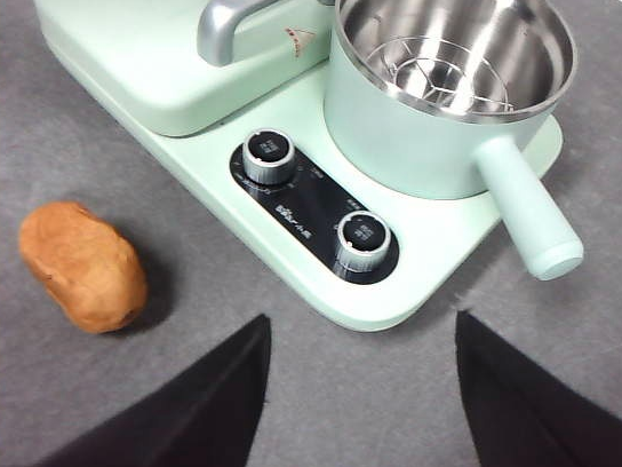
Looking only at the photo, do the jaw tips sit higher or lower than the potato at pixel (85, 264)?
lower
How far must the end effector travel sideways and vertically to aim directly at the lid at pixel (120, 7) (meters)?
left 0.170, up 0.071
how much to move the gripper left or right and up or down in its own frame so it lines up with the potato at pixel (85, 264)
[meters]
left 0.162, down 0.069
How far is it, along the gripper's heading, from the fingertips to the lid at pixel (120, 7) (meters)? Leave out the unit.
0.285
